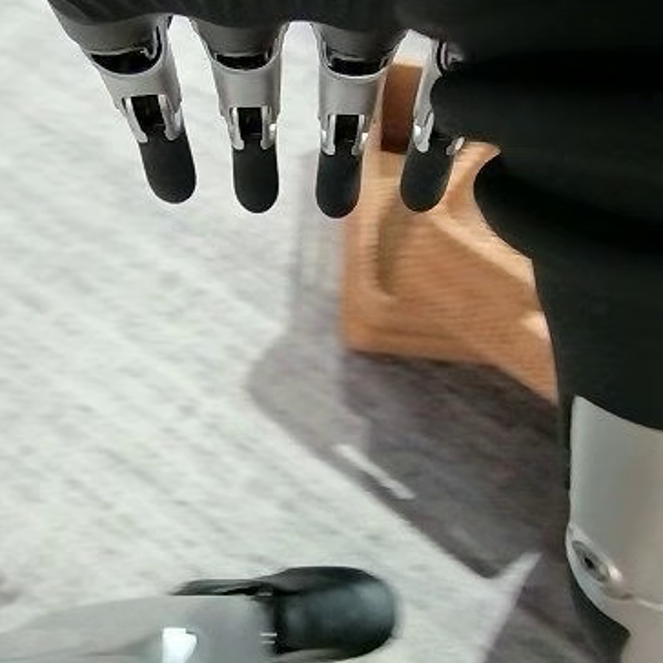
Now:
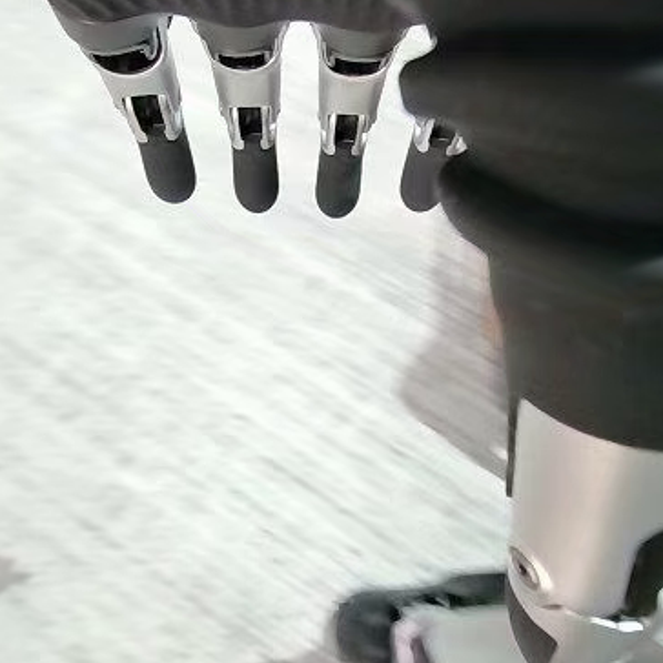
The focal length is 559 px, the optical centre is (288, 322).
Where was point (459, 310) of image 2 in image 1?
[312, 308]
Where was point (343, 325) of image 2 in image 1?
[195, 319]
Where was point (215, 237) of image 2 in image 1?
[74, 231]
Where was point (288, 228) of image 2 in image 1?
[148, 224]
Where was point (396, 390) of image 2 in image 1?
[242, 385]
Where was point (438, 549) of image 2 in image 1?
[272, 541]
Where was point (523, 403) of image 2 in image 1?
on the gripper
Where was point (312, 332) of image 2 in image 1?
[164, 325]
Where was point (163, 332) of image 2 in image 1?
[12, 323]
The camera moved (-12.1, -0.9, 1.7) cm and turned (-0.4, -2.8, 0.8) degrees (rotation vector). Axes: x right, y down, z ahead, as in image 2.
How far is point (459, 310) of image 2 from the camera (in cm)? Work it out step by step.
Same point in image 1: (312, 308)
Lens distortion: small
Corrected for the turn = (312, 308) rotated by (0.4, 2.8, -0.8) degrees = (339, 304)
Disparity in x = 339 - 459 = -120 px
Pixels from centre = 339 - 288 = 51 px
Depth = (focal length × move right - pixels from centre × move ahead) / disparity = (559 × (-12.1) - 51 × 1.7) / (-120) = (-6763.9 - 86.7) / (-120) = -6850.6 / (-120) = 57.1 cm
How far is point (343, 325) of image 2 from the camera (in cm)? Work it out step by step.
Same point in image 1: (195, 319)
Lens distortion: small
Corrected for the turn = (195, 319) rotated by (0.4, 2.8, -0.8) degrees = (223, 316)
Disparity in x = 223 - 343 = -120 px
Pixels from centre = 223 - 288 = -65 px
Depth = (focal length × move right - pixels from centre × move ahead) / disparity = (559 × (-12.1) - (-65) × 1.7) / (-120) = (-6763.9 - (-110.5)) / (-120) = -6653.4 / (-120) = 55.4 cm
